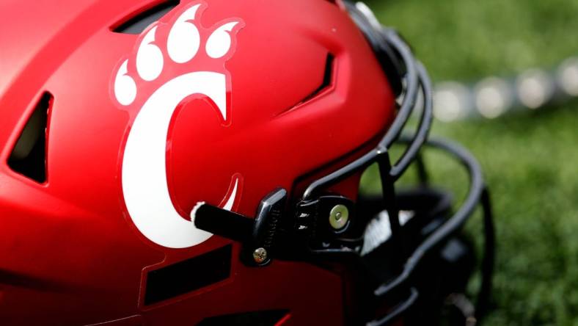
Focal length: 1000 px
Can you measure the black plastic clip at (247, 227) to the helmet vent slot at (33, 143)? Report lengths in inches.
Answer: 4.9 inches.
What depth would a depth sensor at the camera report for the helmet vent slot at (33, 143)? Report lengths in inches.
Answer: 21.1 inches.
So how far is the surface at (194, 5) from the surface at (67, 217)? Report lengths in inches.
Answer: 5.4 inches.
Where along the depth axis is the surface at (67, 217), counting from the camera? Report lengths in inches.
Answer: 21.0 inches.
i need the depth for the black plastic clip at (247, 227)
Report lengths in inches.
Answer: 21.9 inches.
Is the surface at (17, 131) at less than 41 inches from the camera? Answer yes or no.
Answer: Yes.
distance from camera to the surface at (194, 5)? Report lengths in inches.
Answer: 22.3 inches.
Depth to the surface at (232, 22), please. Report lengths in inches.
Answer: 22.4 inches.
